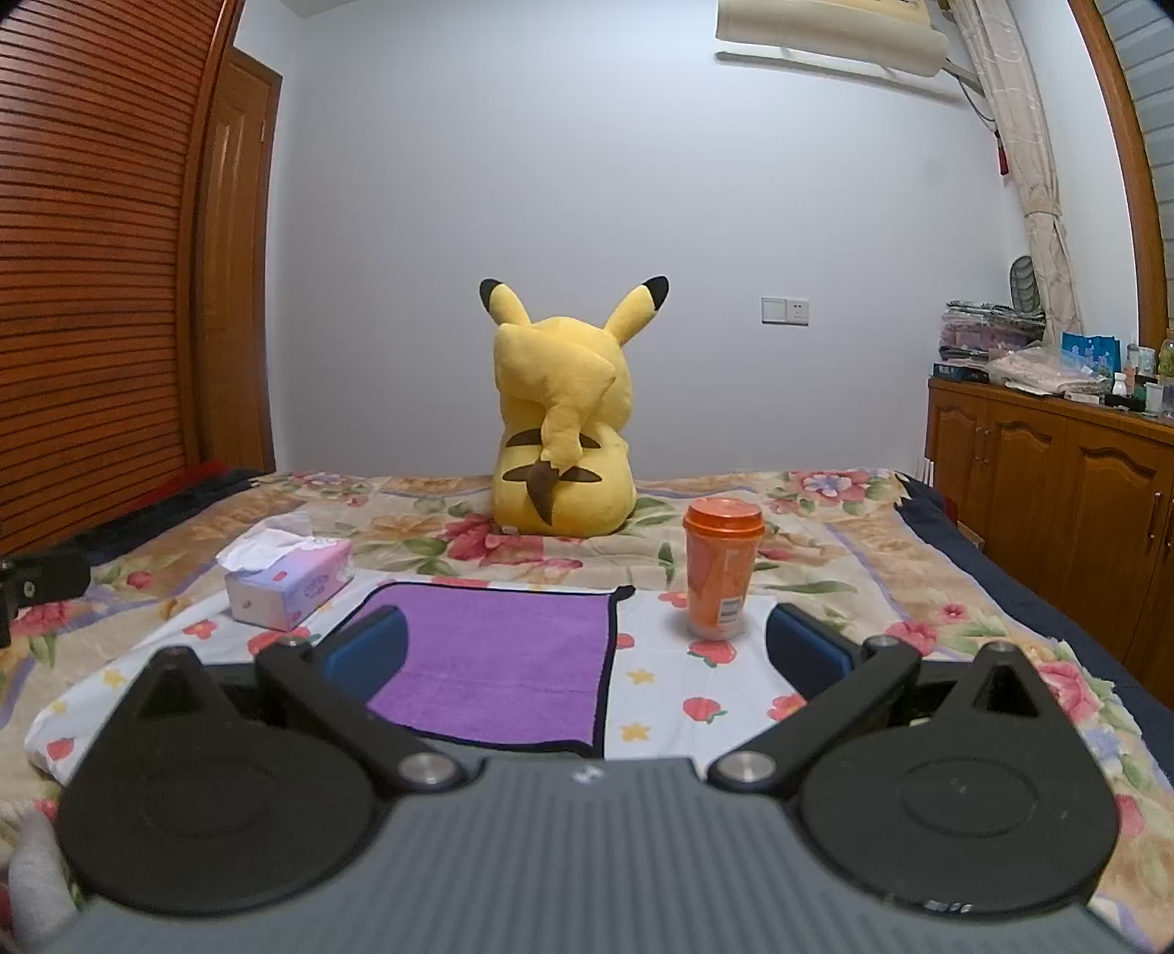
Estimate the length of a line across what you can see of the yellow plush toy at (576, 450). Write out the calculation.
Physical span ≈ 35.9 cm
Edges: (575, 319), (578, 536)
Span in pixels = √((578 − 575)² + (536 − 319)²) = 217 px
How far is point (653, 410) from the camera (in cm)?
187.3
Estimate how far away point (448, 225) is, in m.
1.751
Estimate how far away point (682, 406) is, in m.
1.862
